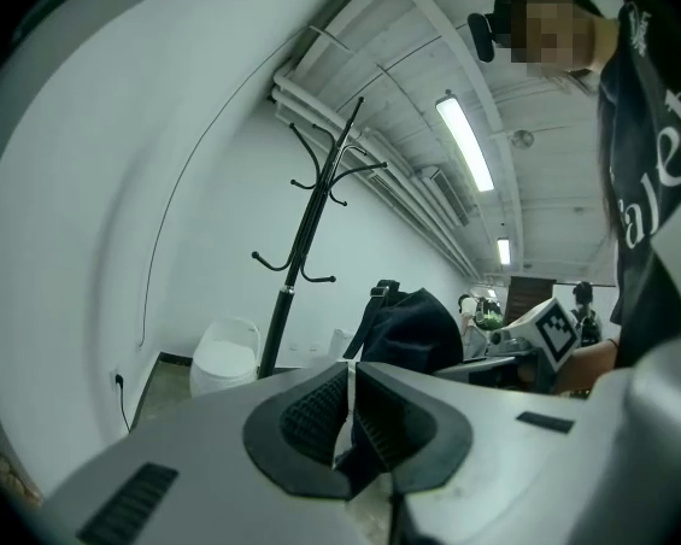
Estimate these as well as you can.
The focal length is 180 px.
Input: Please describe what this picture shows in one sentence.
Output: The picture shows a wide-angle view past dark gripper jaws into a white-walled room with a black coat stand, a white container, a dark bag-like object and a person in a dark shirt on the right.
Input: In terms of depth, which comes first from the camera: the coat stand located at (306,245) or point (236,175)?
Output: The coat stand located at (306,245)
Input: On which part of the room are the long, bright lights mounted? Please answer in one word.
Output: Ceiling
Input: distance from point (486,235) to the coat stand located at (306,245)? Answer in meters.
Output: 4.00 m
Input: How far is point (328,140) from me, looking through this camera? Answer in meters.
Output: 1.92 m
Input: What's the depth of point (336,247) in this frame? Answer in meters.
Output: 2.17 m
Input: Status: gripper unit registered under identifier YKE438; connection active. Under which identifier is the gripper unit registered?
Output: The gripper unit is registered under the identifier YKE438.
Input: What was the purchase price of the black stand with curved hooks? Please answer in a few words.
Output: The photo cannot show this.
